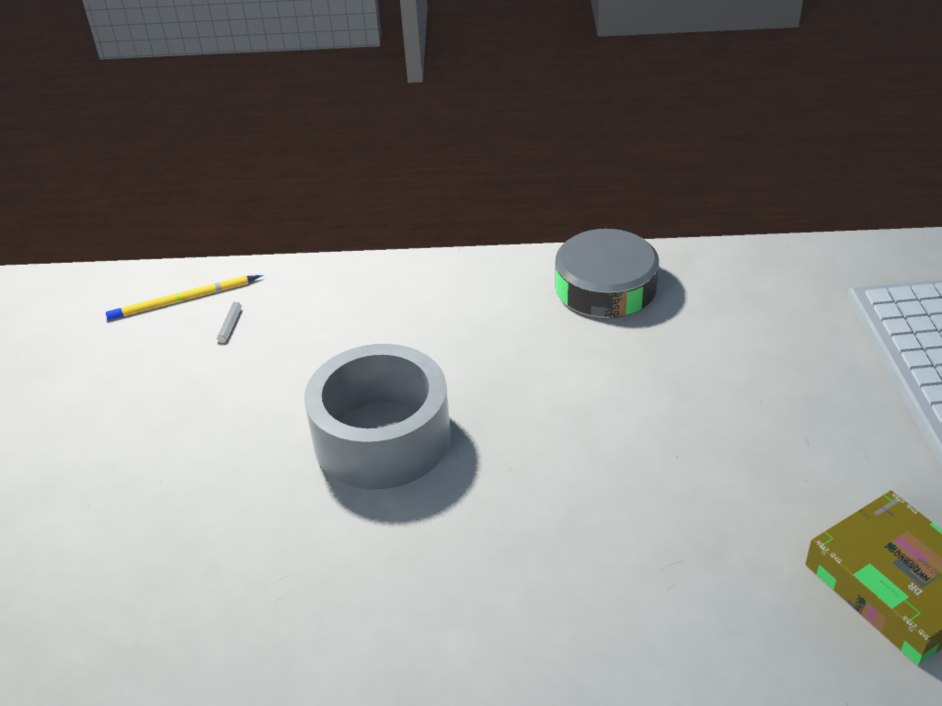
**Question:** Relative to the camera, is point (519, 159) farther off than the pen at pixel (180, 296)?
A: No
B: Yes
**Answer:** B

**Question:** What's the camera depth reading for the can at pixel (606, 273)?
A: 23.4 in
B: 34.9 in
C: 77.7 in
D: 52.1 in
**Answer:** B

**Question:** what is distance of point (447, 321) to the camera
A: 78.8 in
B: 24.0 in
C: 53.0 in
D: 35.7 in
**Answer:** D

